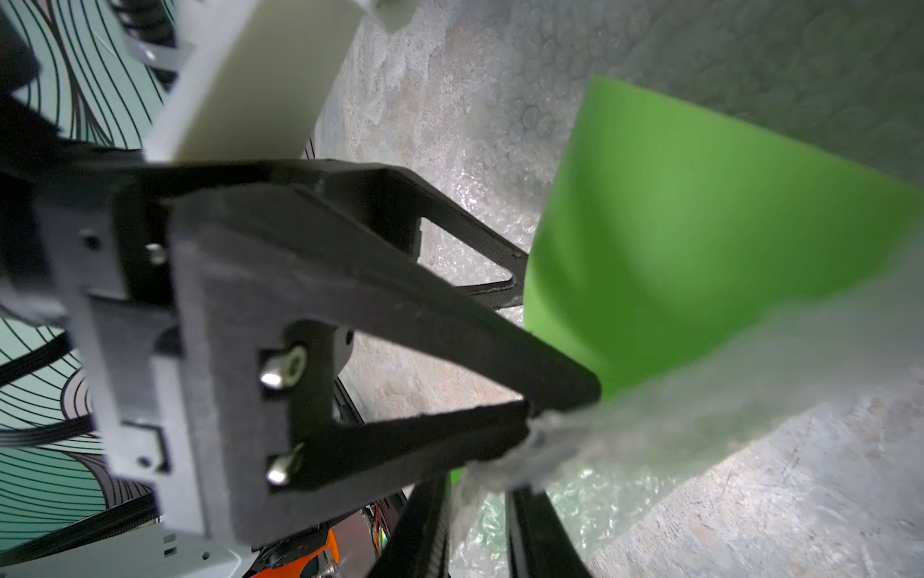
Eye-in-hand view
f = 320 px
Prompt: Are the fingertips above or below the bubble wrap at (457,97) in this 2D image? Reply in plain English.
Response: In the 2D image, the fingertips are below the bubble wrap at (457,97).

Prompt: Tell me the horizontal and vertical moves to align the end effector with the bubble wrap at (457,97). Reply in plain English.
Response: The alignment correction needed for the bubble wrap at (457,97) in the gripper frame is 1.0 cm left and 9.6 cm up.

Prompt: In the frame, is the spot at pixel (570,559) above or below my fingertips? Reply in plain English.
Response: In the frame, the spot at pixel (570,559) is below the fingertips.

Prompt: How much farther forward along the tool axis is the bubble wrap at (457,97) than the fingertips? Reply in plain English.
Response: The remaining forward travel before the fingers are even with the bubble wrap at (457,97) is 18.3 cm.

